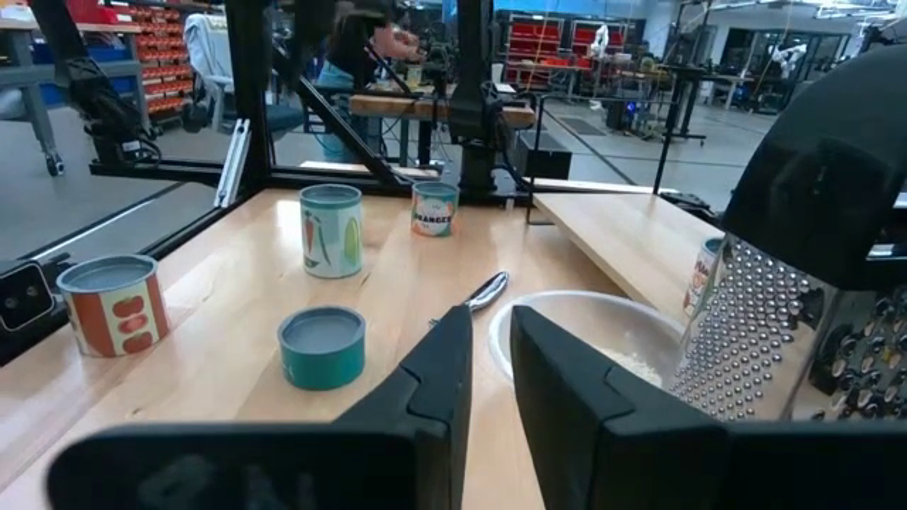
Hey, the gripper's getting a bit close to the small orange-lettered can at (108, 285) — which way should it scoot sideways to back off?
right
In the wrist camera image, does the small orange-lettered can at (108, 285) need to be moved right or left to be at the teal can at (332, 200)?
right
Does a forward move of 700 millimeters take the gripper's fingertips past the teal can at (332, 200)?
Yes.
